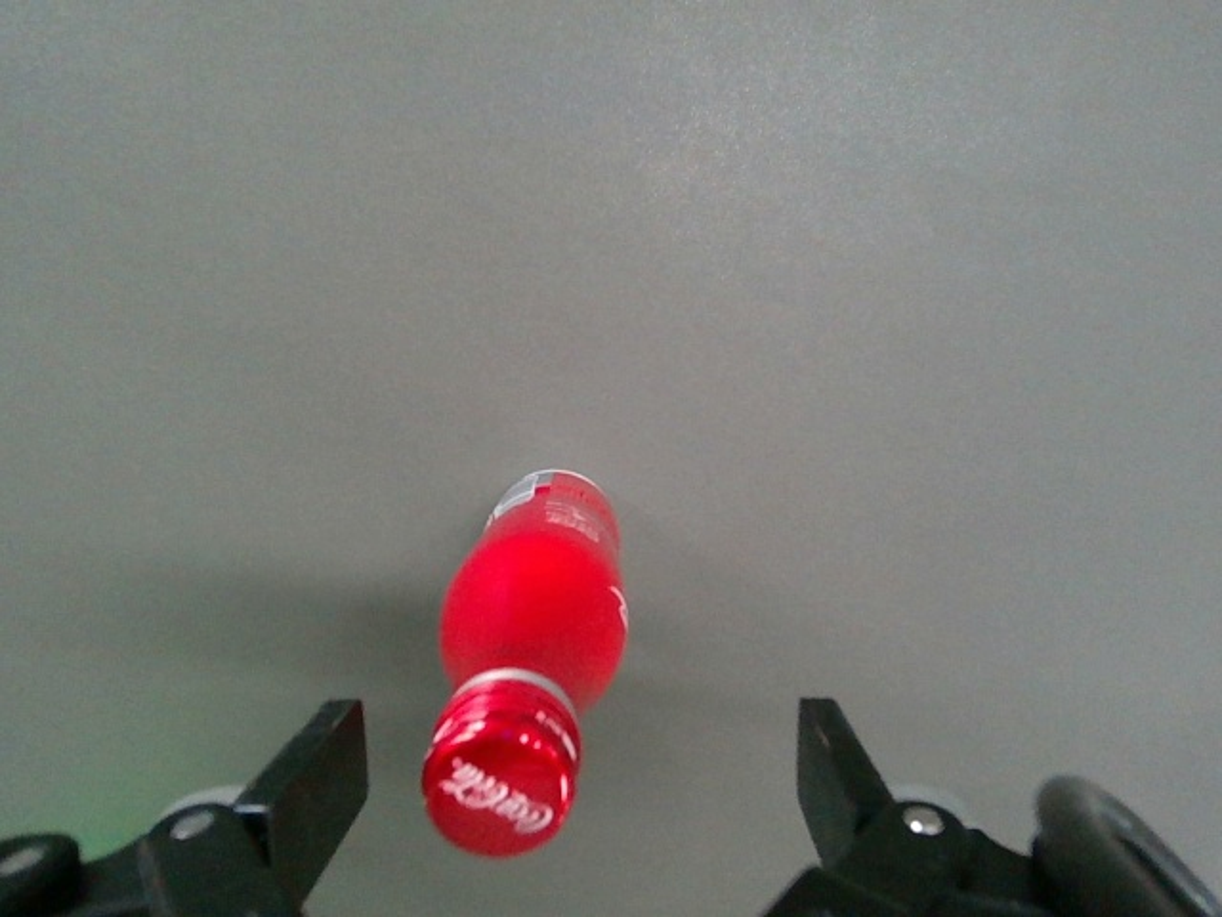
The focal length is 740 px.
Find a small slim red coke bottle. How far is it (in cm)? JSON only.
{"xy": [537, 610], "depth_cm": 15.6}
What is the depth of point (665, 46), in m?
0.29
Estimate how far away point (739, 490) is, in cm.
31.6
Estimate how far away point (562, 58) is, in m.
0.29
